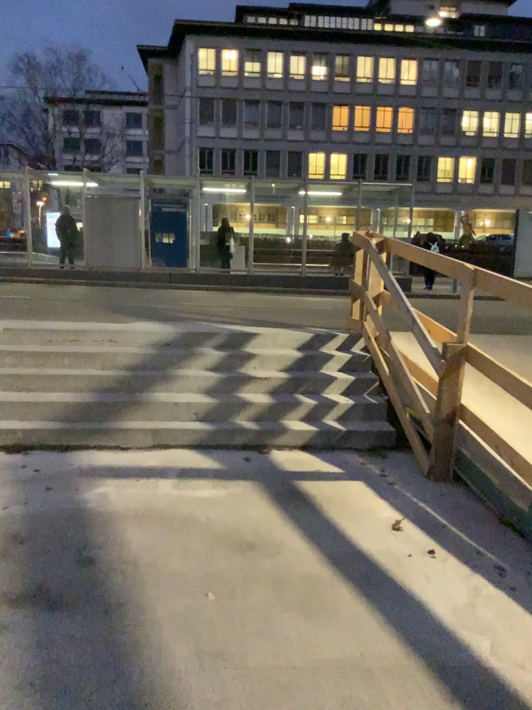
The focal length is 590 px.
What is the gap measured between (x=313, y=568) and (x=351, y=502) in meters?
0.95

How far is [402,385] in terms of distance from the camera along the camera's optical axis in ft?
16.0

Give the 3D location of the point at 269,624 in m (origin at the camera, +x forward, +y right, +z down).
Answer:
(2.45, 0.02, 1.15)

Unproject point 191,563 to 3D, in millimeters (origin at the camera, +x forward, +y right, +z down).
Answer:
(2941, -370, 1081)

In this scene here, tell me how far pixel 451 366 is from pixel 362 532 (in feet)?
4.40

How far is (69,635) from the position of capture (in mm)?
2336

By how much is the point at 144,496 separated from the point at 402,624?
190cm

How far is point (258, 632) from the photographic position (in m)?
2.39

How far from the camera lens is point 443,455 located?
4168 mm

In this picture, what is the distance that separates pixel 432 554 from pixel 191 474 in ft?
5.96

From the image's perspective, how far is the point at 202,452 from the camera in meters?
4.72

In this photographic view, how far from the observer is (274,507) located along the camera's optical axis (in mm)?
3695

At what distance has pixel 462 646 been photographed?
234 cm

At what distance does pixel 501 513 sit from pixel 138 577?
2193 mm

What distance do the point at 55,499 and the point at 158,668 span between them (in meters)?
1.81

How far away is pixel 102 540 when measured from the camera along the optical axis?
3.14 meters

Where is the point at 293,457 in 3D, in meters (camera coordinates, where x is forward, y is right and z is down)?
(4.68, 0.23, 0.88)

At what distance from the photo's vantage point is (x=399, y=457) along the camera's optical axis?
4.74 metres
